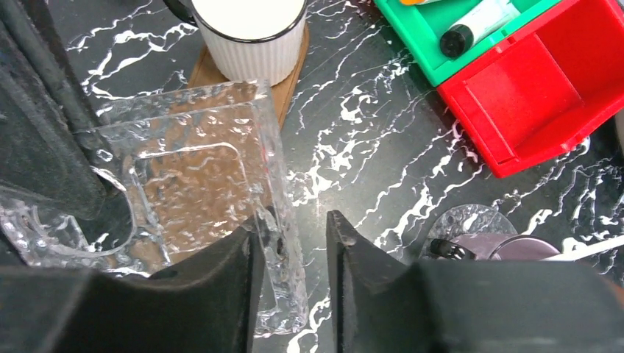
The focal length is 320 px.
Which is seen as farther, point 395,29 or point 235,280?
point 395,29

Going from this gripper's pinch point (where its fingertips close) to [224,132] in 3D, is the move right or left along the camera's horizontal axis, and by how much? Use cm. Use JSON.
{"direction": "left", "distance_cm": 2.0}

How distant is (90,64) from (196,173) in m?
0.32

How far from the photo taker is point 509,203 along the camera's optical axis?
366mm

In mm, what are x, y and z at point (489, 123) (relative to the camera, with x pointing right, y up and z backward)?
(182, 58, -325)

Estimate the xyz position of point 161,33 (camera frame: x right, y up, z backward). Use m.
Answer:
(-0.163, 0.158, -0.342)

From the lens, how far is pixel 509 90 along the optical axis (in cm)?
37.8

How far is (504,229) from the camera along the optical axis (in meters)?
0.36

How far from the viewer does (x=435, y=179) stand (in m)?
0.36

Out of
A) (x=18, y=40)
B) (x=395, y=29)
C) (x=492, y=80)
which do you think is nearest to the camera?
(x=18, y=40)

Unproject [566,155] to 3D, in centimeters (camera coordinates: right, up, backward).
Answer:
(30.6, 2.9, -38.1)

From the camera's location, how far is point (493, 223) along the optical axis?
35.8 centimetres

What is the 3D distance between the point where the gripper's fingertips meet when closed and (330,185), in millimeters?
197

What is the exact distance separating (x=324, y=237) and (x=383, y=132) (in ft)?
0.44

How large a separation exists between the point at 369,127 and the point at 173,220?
28.0 cm

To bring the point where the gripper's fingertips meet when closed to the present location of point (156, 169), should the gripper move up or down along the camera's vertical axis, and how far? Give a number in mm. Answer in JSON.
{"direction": "up", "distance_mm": 21}

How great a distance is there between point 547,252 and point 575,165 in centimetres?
18.0

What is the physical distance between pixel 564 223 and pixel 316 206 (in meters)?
0.29

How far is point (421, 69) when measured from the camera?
371 millimetres

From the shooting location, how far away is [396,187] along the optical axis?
0.35 metres

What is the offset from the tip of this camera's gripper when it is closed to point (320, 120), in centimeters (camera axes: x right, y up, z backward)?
(1.6, 8.2, -20.2)

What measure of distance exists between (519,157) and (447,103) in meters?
0.09

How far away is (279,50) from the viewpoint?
249 millimetres

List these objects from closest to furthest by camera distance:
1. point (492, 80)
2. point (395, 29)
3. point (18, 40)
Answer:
1. point (18, 40)
2. point (395, 29)
3. point (492, 80)

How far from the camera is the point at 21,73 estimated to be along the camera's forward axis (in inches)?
3.35

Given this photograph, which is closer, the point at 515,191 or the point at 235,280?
the point at 235,280
